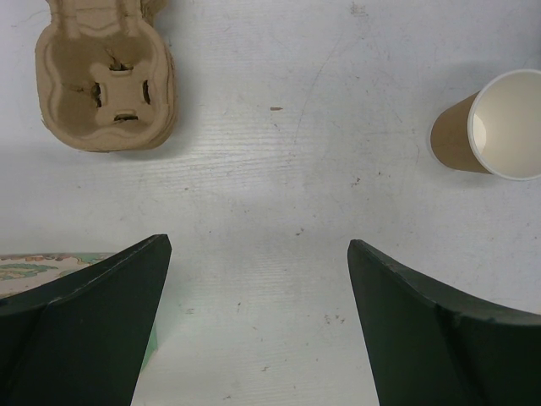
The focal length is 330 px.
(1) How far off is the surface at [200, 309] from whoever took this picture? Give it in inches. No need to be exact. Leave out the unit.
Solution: 14
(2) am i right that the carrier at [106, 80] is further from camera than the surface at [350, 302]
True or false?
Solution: False
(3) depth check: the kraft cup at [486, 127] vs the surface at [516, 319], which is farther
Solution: kraft cup at [486, 127]
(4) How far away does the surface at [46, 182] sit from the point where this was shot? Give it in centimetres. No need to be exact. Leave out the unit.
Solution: 34
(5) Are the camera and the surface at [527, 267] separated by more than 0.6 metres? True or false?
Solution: False
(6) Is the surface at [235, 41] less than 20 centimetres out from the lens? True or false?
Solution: False
